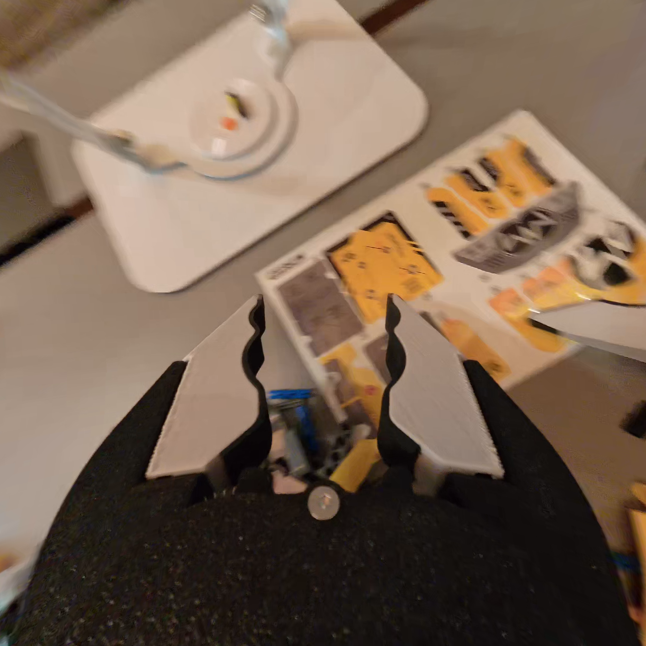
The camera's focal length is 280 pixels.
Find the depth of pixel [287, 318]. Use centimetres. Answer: 17.0 cm
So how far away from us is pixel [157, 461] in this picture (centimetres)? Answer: 6.2 cm
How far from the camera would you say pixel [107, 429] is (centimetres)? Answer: 17.6 cm
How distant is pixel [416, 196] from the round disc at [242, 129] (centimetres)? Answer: 12.3 cm
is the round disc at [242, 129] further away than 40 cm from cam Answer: no
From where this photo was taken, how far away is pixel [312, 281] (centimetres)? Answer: 17.2 cm
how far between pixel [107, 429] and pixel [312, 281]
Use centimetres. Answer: 15.9 cm
